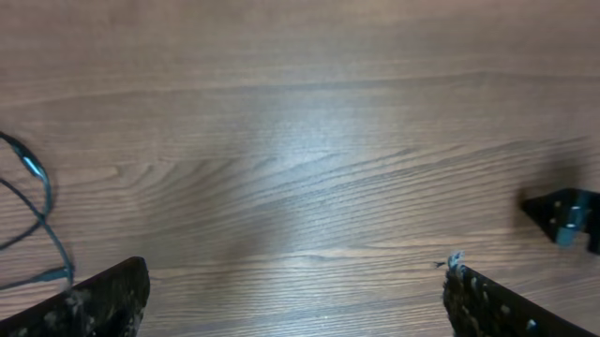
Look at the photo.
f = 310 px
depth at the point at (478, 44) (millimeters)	429
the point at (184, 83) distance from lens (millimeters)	374
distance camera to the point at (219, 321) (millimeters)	363
